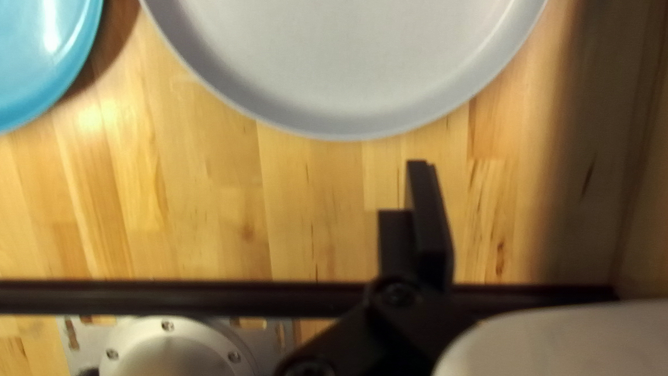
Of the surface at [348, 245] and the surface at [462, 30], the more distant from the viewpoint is the surface at [348, 245].
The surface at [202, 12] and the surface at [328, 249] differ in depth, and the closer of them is the surface at [202, 12].
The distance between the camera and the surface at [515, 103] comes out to 0.37 m.
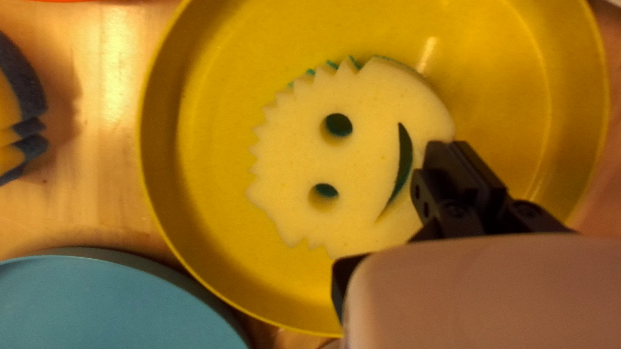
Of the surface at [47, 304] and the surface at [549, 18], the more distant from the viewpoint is the surface at [47, 304].
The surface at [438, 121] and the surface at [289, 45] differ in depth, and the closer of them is the surface at [438, 121].
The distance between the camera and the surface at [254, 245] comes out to 0.23 m.
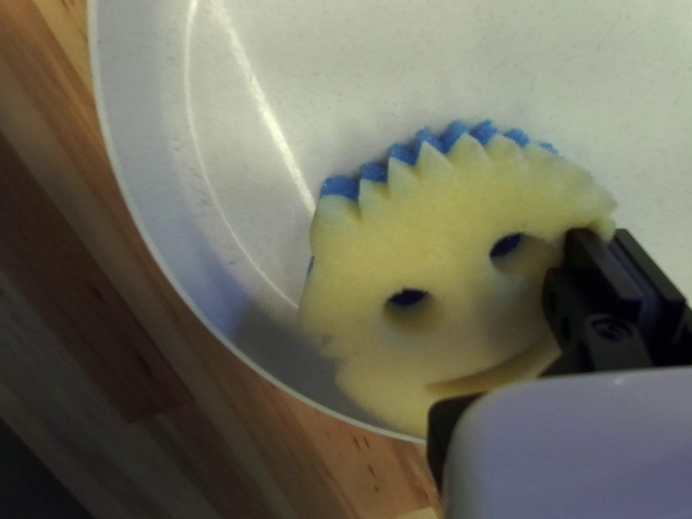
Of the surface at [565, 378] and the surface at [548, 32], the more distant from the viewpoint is the surface at [548, 32].
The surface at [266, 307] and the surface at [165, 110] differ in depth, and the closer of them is the surface at [165, 110].
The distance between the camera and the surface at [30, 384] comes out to 0.23 m.
